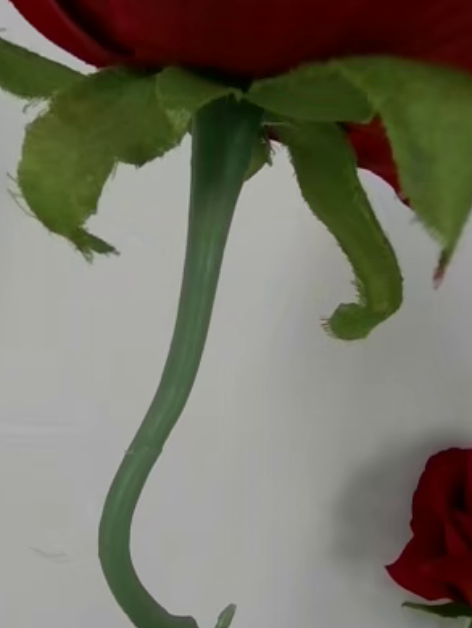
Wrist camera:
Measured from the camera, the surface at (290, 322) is 10.8 in away.
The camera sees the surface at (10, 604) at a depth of 10.2 in.
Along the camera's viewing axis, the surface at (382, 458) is 10.9 in out.
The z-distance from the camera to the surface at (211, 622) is 10.6 in.
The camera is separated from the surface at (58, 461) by 10.4 in.
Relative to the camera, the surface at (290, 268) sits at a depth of 10.8 in.
